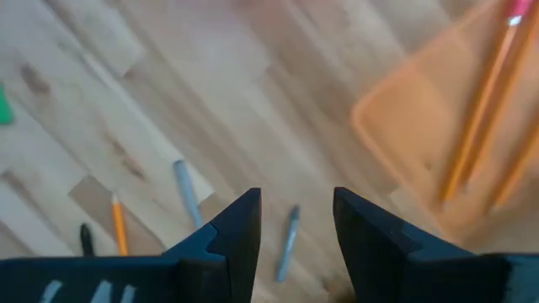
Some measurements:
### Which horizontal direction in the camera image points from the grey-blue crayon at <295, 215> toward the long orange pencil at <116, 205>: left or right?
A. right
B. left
B

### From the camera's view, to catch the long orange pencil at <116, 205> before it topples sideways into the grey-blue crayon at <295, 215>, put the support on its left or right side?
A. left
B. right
B

